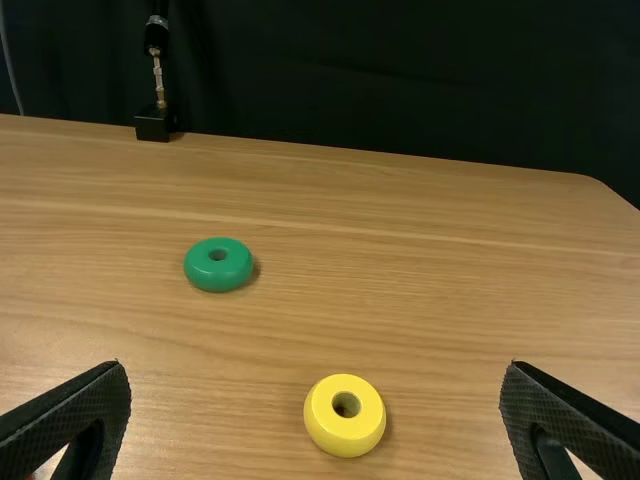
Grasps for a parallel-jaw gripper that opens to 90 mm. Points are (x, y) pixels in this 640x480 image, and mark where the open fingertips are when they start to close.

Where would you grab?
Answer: [[172, 274], [265, 267]]

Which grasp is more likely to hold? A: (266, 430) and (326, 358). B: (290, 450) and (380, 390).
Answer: B

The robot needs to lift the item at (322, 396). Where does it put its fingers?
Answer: [[287, 403], [399, 441]]

